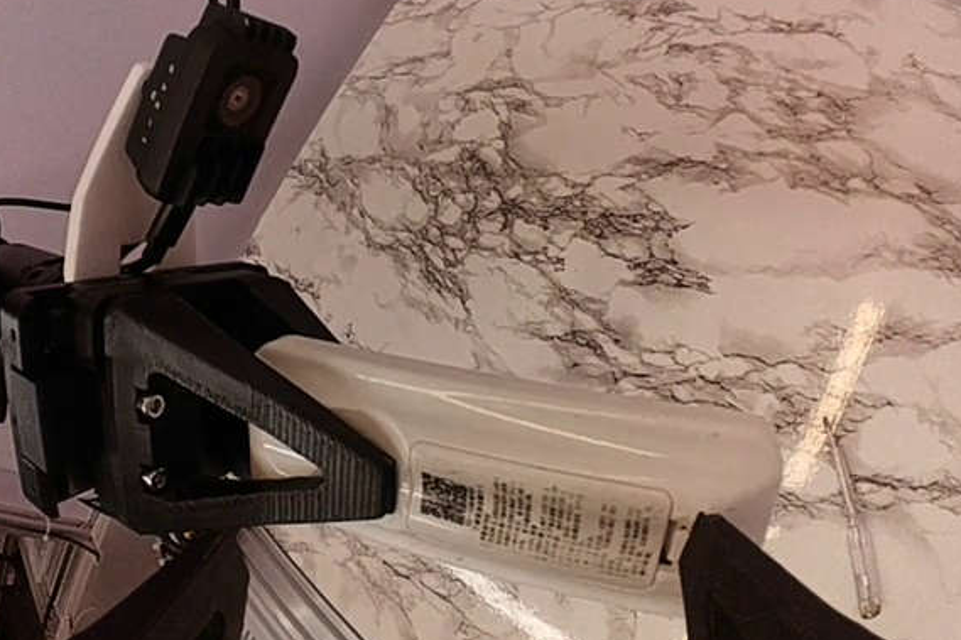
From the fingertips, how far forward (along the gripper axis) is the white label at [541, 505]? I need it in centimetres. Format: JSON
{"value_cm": 1.6}
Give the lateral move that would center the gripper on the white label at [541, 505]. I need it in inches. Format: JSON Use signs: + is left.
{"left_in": -0.6}
